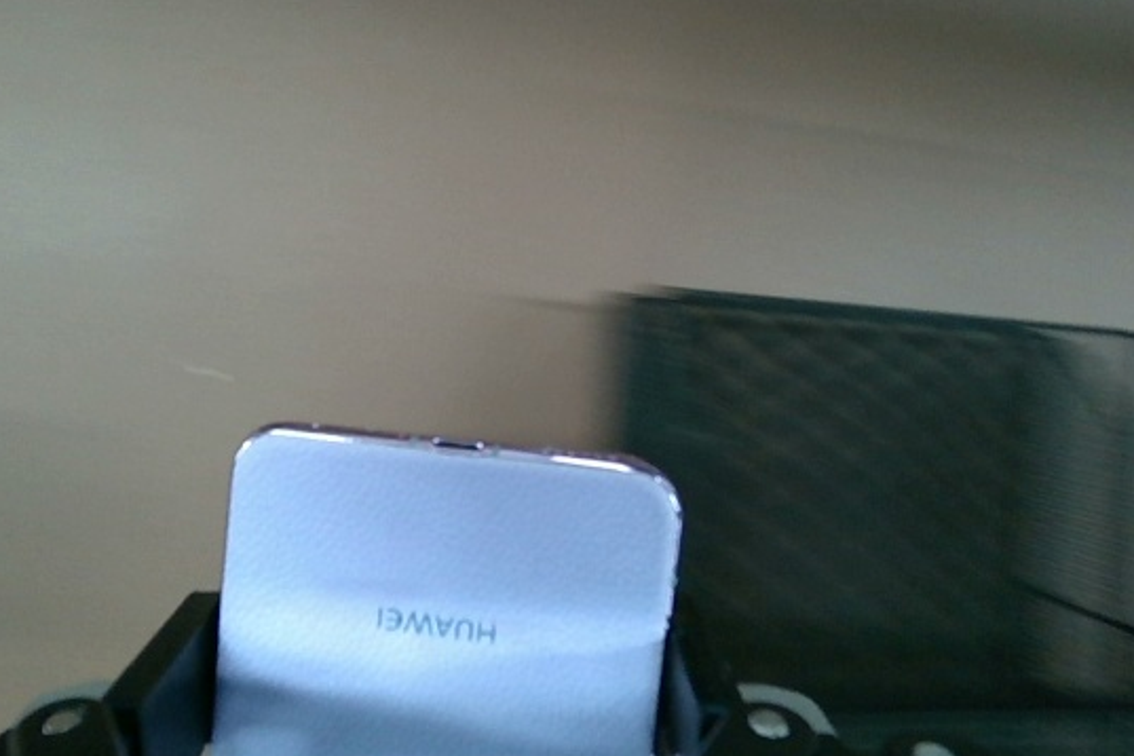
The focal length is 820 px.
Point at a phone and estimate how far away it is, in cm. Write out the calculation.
Position in the image: (446, 609)
Edges: (221, 623), (661, 662)
Size in pixels = sqrt((661 - 221)^2 + (662 - 623)^2) = 442 px
True size ≈ 7.3 cm
Distance = focal length * true size / size in pixels = 820 * 7.3 / 442 = 13.5 cm
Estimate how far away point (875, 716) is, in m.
0.413
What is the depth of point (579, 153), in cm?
39.2
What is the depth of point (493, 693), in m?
0.134
